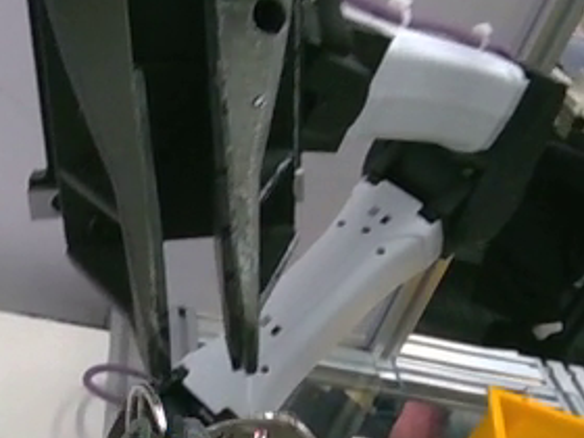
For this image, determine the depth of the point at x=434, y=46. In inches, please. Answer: That's 17.2 inches.
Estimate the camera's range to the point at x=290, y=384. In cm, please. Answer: Roughly 52.9 centimetres from the viewpoint.
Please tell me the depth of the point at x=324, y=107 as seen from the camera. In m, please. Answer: It's 0.346 metres away.
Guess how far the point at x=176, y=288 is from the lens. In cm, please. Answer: The camera is 84.4 centimetres from the point at x=176, y=288.
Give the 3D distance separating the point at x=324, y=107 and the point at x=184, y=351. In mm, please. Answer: Close to 490 millimetres.
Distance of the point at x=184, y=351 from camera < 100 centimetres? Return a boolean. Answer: True
